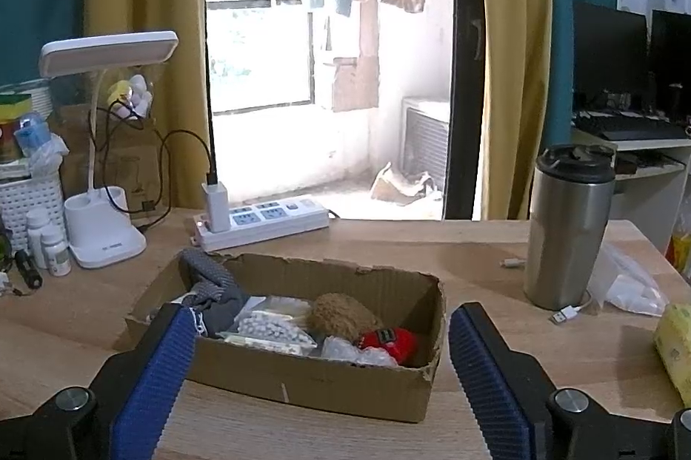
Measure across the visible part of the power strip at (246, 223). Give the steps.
Real span ≈ 18.7 cm
Edges: (196, 235), (324, 207)
Apparent span = √((324 - 196)² + (235 - 207)²) = 131 px
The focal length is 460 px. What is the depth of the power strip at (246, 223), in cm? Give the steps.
Distance = focal length × real span / apparent span = 460 × 18.7 / 131 = 65.7 cm
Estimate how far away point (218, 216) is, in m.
0.587
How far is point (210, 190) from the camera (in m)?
0.583
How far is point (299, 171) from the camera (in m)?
2.762
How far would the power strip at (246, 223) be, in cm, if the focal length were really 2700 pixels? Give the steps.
Distance = focal length × real span / apparent span = 2700 × 18.7 / 131 = 385.4 cm
